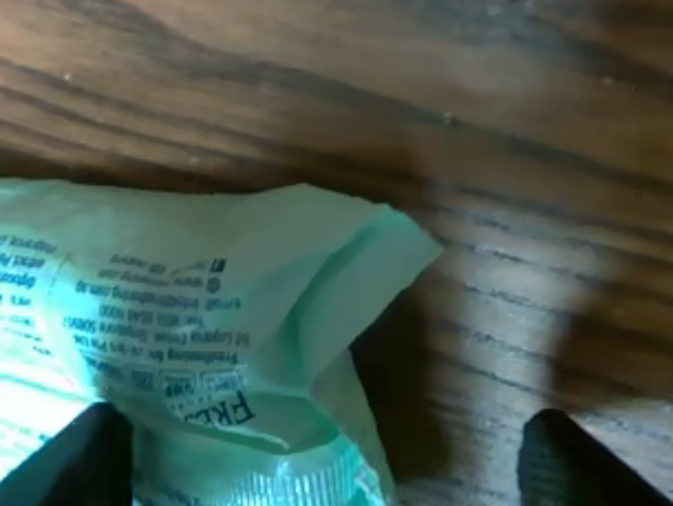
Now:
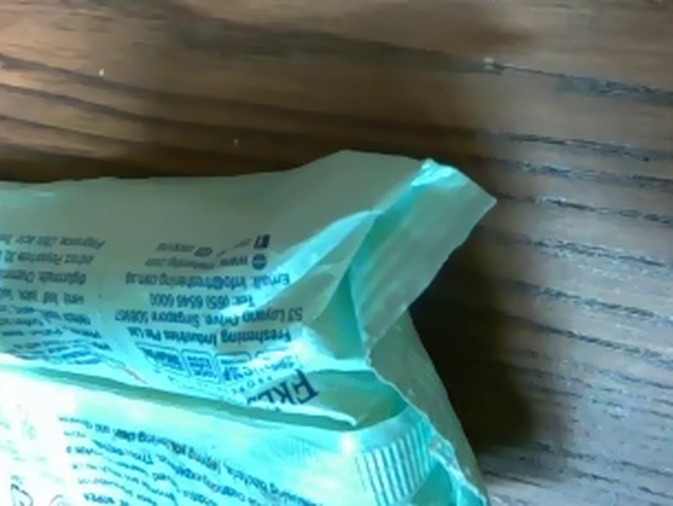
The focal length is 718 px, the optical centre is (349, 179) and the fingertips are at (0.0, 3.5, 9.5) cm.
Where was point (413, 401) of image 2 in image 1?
[345, 431]
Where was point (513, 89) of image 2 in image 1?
[467, 145]
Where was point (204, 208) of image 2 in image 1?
[161, 225]
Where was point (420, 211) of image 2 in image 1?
[371, 252]
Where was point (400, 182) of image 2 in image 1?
[355, 222]
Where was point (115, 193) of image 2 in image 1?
[70, 198]
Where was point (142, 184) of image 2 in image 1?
[98, 192]
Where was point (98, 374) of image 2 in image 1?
[29, 377]
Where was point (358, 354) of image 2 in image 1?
[299, 383]
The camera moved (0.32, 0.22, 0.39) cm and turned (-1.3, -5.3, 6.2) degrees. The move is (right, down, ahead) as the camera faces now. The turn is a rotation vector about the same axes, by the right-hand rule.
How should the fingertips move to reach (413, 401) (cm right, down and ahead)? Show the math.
Same point in image 1: (345, 431)
Lens distortion: small
Without the rotation = (345, 431) rotated by (1.3, 5.3, -6.2) degrees = (438, 410)
Disparity in x = 438 - 413 = 25 px
Pixels from centre = 438 - 349 = 89 px
Depth = (focal length * move right - pixels from centre * move ahead) / disparity = (718 * 0.32 - 89 * 0.39) / 25 = (229.76 - 34.71) / 25 = 195.05 / 25 = 7.8 cm
Right of the camera = (x - centre x) * depth / focal length = (413 - 349) * 7.8 / 718 = 0.7 cm
Down from the camera = (y - centre y) * depth / focal length = (401 - 179) * 7.8 / 718 = 2.4 cm
Offset = (right, down, depth) - fingertips = (0.7, 2.4, 7.8) - (0.0, 3.5, 9.5) = (0.7, -1.1, -1.7) cm
Would the fingertips close on that exact spot? maybe
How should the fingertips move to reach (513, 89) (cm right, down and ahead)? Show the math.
Same point in image 1: (467, 145)
Lens distortion: small
Without the rotation = (467, 145) rotated by (1.3, 5.3, -6.2) degrees = (531, 111)
Disparity in y = 111 - 89 = 22 px
Pixels from centre = 111 - 179 = -68 px
Depth = (focal length * move down - pixels from centre * move ahead) / disparity = (718 * 0.22 - (-68) * 0.39) / 22 = (157.96 - (-26.52)) / 22 = 184.48 / 22 = 8.4 cm
Right of the camera = (x - centre x) * depth / focal length = (513 - 349) * 8.4 / 718 = 1.9 cm
Down from the camera = (y - centre y) * depth / focal length = (89 - 179) * 8.4 / 718 = -1.1 cm
Offset = (right, down, depth) - fingertips = (1.9, -1.1, 8.4) - (0.0, 3.5, 9.5) = (1.9, -4.6, -1.1) cm
Would the fingertips close on that exact spot? no
